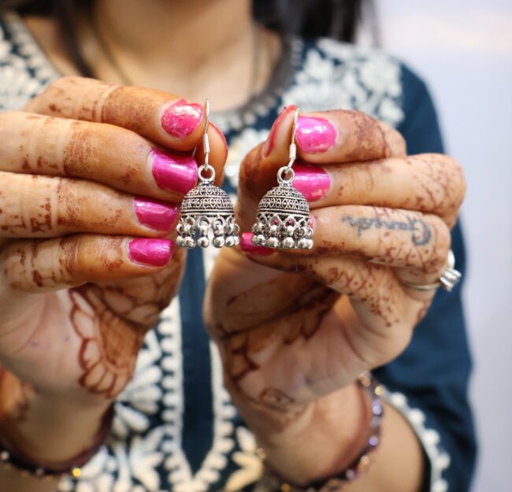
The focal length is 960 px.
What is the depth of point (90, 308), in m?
0.302
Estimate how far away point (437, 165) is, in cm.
27.0
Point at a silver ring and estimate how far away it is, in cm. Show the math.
Pixel: (443, 279)
Opposite edges: (411, 288), (458, 270)
Size in the image = sqrt((458 - 411)**2 + (288 - 270)**2) = 50 px
Actual size ~ 1.5 cm
Depth = focal length * actual size / size in the image = 960 * 1.5 / 50 = 28.8 cm
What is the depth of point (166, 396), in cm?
36.1
